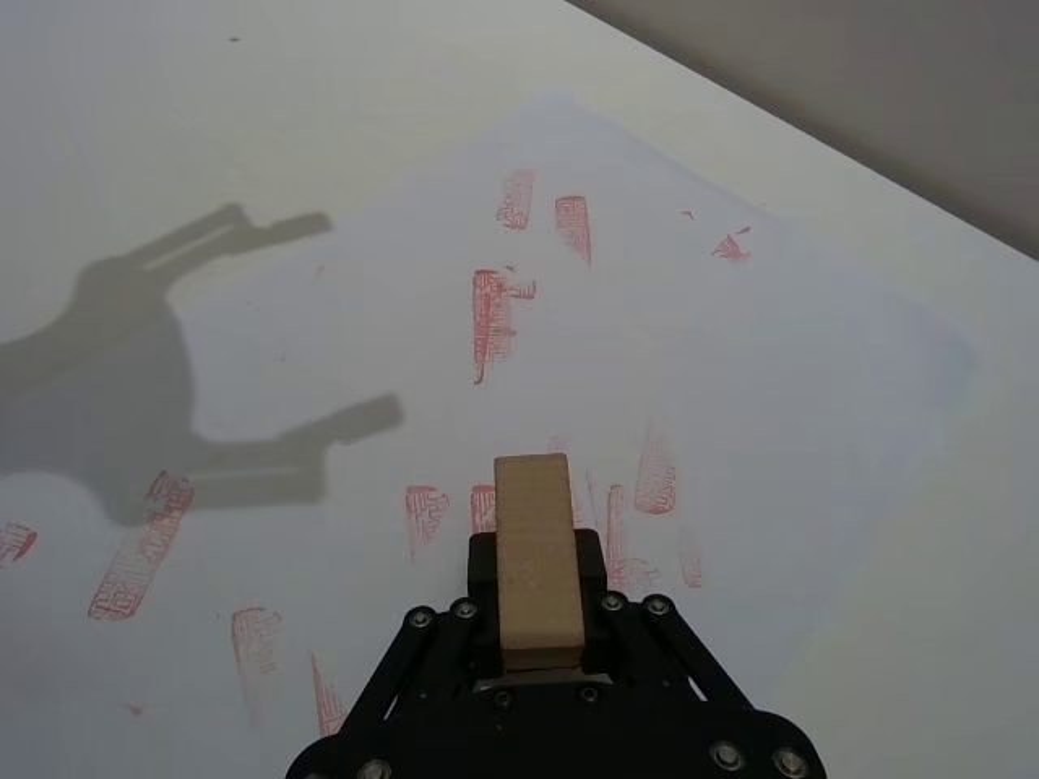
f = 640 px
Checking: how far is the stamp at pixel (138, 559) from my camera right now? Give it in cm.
Roughly 17.8 centimeters
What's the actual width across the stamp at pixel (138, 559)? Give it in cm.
Roughly 1.2 centimeters
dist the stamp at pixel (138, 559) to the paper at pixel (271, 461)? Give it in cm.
Roughly 4.4 centimeters
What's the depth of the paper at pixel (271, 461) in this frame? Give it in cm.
Roughly 19.4 centimeters
